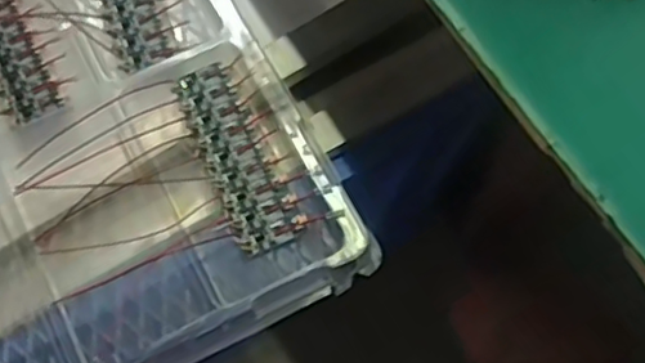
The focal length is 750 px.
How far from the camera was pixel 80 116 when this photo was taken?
1.685 feet

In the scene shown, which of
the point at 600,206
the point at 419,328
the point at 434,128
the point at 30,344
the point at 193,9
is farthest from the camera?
the point at 419,328

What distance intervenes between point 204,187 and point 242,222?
37mm

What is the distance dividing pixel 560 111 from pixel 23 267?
33.2cm

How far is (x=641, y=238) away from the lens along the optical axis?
1.157ft

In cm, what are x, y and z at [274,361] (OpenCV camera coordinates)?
(-6.4, 24.2, 100.7)

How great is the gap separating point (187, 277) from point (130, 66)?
16.1cm

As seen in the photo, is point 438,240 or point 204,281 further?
point 438,240

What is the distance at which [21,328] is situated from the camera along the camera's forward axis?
0.458 meters

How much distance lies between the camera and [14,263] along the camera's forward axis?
472 mm

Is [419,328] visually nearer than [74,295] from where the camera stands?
No

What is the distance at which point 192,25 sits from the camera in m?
0.548

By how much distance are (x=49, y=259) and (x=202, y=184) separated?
11.2 centimetres

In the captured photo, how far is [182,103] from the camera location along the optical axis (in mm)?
519

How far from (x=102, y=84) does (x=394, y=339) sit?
52.5cm

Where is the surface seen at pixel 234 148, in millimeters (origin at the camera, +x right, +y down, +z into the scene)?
(-59, -22, 508)

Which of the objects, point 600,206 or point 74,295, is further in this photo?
point 74,295

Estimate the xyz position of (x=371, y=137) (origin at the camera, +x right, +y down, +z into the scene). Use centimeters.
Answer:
(5.0, -4.6, 81.5)

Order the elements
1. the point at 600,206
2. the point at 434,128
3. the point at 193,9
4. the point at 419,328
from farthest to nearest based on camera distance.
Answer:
the point at 419,328 → the point at 434,128 → the point at 193,9 → the point at 600,206

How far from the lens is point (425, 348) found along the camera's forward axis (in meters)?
0.883

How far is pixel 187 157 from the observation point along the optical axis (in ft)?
1.655

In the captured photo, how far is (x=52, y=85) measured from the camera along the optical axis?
1.699 feet

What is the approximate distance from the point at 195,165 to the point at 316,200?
8.5cm
